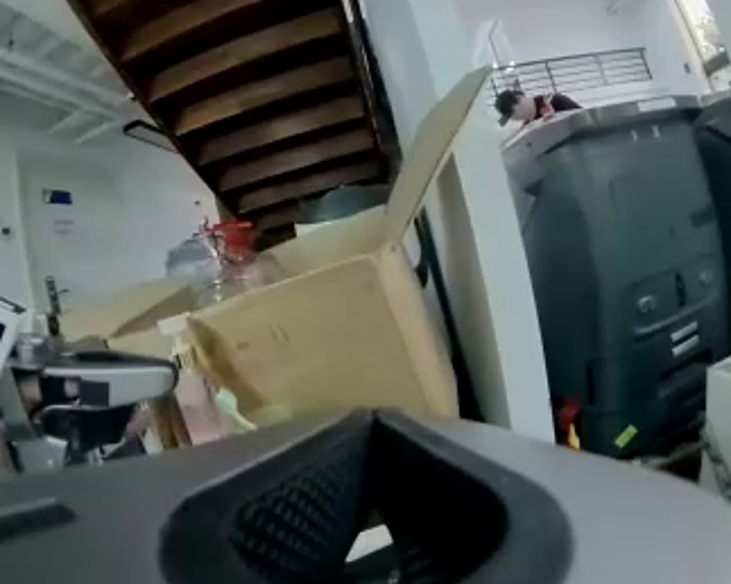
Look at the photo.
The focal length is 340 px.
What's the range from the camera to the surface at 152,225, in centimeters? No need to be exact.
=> approx. 324 centimeters
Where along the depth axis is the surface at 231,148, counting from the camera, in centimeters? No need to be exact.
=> approx. 204 centimeters
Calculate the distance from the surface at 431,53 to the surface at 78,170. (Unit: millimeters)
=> approx. 3238 millimeters
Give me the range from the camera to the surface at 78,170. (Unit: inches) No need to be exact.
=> approx. 93 inches
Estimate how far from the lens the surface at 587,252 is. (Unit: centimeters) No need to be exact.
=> approx. 75 centimeters
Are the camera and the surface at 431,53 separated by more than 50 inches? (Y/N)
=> N
